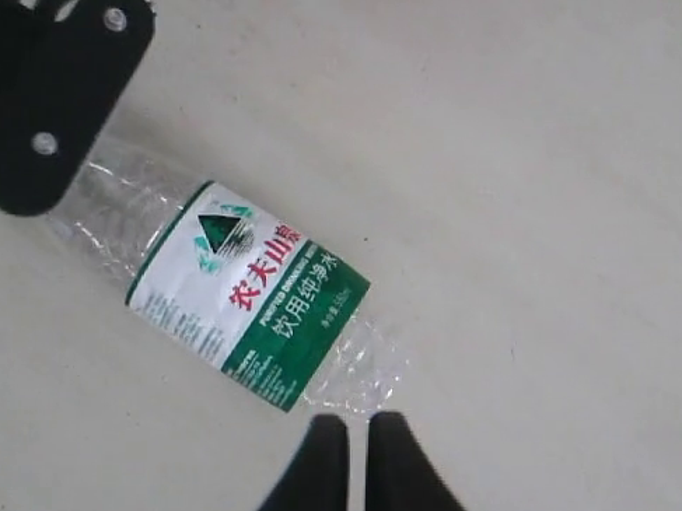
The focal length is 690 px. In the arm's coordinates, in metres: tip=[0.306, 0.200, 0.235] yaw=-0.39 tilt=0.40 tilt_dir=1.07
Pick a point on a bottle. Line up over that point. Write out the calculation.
Bottle: pixel (205, 265)
Where the gripper would land: (331, 360)
Offset right in the image ≈ -0.059 m
Offset up in the image ≈ 0.045 m
Image right, in the arm's axes = (cos(yaw), sin(yaw)) = (cos(-0.39), sin(-0.39)) = (0.925, -0.380)
Image up, in the arm's axes = (-sin(yaw), cos(yaw)) = (0.380, 0.925)
Move = offset right * image right + offset up * image up = -0.059 * (0.925, -0.380) + 0.045 * (0.380, 0.925) = (-0.037, 0.064) m
Target = tip + move = (0.306, 0.200) + (-0.037, 0.064) = (0.269, 0.264) m
Length of the move = sqrt((-0.037)^2 + 0.064^2) = 0.074 m
Lined up before moving (within 0.02 m)? 0.074 >= 0.02, so no
